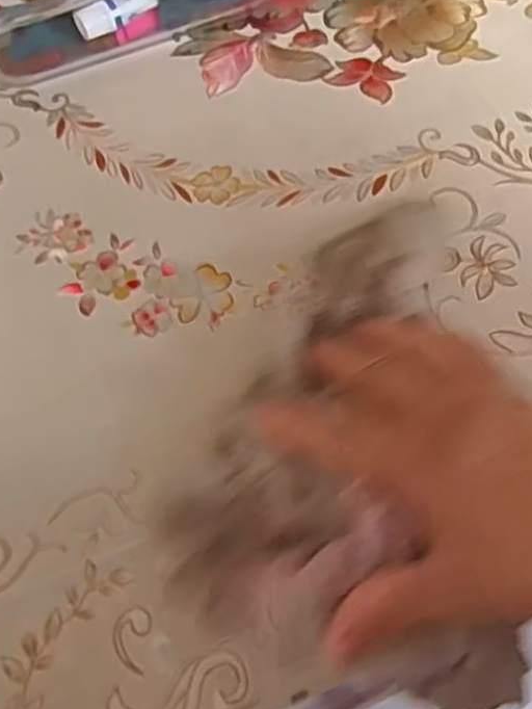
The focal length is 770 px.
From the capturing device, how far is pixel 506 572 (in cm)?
27.4

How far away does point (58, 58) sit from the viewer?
18.01 inches

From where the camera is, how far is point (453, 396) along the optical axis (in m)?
0.304

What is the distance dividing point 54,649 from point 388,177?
0.911 ft

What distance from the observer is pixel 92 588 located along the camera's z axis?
1.108ft

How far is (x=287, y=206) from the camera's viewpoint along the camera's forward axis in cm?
41.4

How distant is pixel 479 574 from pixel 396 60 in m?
0.313

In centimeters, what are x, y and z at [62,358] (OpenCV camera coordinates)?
(-9.7, 0.1, 38.7)

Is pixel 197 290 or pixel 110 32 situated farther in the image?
pixel 110 32

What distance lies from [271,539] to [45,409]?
127 mm

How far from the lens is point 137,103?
456mm

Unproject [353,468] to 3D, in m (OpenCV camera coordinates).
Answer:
(0.035, 0.044, 0.308)

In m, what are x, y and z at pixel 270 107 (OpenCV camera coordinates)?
(0.003, -0.146, 0.448)

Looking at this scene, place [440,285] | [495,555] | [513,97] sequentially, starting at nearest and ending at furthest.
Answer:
[495,555], [440,285], [513,97]

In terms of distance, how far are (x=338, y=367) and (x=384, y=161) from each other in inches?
5.79

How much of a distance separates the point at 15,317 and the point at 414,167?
22.5 cm

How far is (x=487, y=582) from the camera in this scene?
0.907ft

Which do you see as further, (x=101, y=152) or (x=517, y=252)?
(x=101, y=152)

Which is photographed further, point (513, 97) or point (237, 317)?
point (513, 97)

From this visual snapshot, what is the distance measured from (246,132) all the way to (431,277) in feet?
0.462

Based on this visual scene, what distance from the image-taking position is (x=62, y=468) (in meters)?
0.361

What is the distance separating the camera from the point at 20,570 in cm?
34.4

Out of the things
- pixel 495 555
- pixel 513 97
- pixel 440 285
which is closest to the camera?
pixel 495 555
